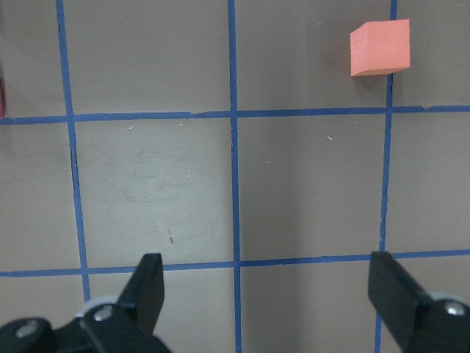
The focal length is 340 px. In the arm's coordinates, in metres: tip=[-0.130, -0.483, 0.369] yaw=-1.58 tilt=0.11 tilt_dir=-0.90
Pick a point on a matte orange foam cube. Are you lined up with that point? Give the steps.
Matte orange foam cube: pixel (380, 42)
Going straight down, the gripper lands at: (233, 167)
Gap right in the picture ≈ 0.193 m
Gap up in the picture ≈ 0.170 m
Picture right, in the arm's axes = (cos(yaw), sin(yaw)) = (cos(-1.58), sin(-1.58)) = (-0.009, -1.000)
Picture up, in the arm's axes = (-sin(yaw), cos(yaw)) = (1.000, -0.009)
Move = gap right × picture right + gap up × picture up = 0.193 × (-0.009, -1.000) + 0.170 × (1.000, -0.009) = (0.168, -0.195) m
Target = tip + move = (-0.130, -0.483) + (0.168, -0.195) = (0.038, -0.678) m
Distance to move = √(0.168² + (-0.195)²) = 0.257 m
Lined up (within 0.02 m)? 0.257 ≥ 0.02, so no
